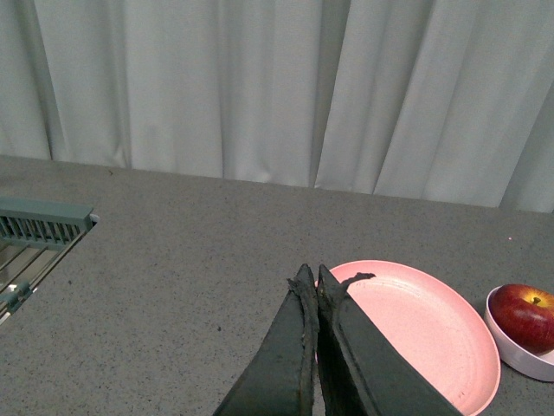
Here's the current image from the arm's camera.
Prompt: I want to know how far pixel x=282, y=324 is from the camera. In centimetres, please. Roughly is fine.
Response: I'd estimate 7cm.

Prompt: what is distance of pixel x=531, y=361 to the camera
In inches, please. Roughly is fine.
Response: 15in from the camera.

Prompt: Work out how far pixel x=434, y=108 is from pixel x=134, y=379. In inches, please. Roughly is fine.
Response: Straight line: 25in.

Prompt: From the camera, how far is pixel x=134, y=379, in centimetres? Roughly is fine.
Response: 37cm.

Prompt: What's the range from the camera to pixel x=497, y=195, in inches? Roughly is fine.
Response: Roughly 29in.

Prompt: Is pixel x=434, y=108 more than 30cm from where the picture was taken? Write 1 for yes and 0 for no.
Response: 1

